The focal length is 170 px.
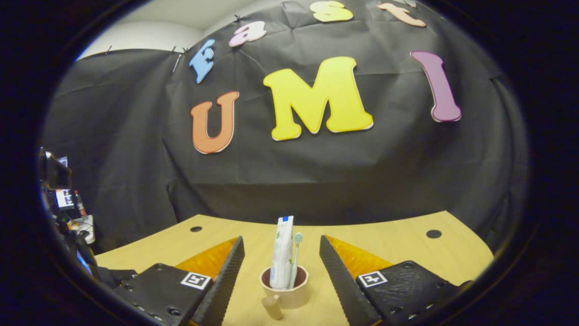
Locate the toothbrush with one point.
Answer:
(294, 272)

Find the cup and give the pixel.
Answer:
[285,293]

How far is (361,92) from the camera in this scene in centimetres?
45.7

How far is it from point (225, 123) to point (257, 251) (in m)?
0.587

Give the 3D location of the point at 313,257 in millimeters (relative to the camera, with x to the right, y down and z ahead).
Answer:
(64, 275, 358)

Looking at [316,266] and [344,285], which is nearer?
[344,285]

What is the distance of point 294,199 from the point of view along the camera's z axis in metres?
0.561

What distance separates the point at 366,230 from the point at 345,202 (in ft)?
0.436

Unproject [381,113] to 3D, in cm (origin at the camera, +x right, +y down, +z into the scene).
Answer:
(28.8, -17.5, 43.6)

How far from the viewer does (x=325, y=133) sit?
1.709 ft

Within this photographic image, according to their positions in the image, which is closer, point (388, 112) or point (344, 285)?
point (344, 285)

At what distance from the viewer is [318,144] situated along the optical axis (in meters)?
0.529

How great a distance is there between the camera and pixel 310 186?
538 millimetres

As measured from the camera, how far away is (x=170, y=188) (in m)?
0.842

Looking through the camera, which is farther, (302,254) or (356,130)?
(356,130)

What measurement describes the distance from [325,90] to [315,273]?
60.8 cm

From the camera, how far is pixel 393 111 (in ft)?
1.358

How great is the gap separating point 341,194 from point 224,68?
0.891 metres

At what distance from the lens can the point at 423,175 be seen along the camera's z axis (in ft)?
1.309
